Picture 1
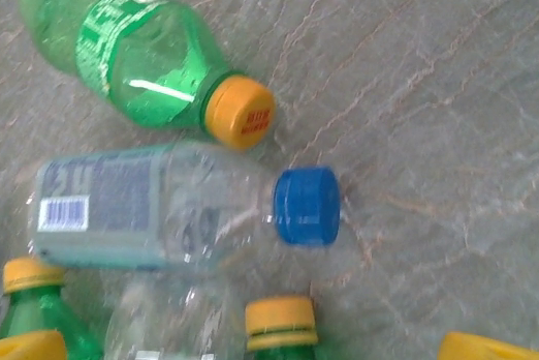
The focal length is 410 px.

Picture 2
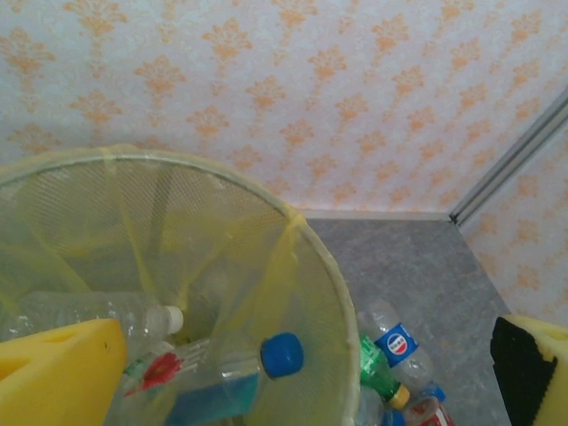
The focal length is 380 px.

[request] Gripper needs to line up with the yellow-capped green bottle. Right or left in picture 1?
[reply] left
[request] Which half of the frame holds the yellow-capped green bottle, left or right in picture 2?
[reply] right
